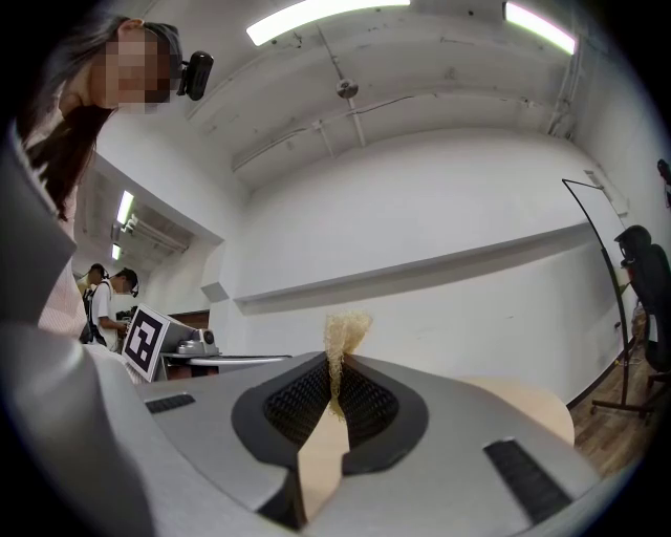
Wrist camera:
Q1. Is the spot at column 298, row 166 or is the spot at column 354, row 290 the farther one from the camera? Answer in JSON.
A1. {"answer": "spot at column 298, row 166"}

Q2. what is distance of the spot at column 376, row 265 to the camera
(in meters) Answer in JSON.
A2. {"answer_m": 0.97}

Q3. Is the spot at column 310, row 142 located more distant from the camera compared to the spot at column 192, row 234? Answer in JSON.
A3. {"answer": false}

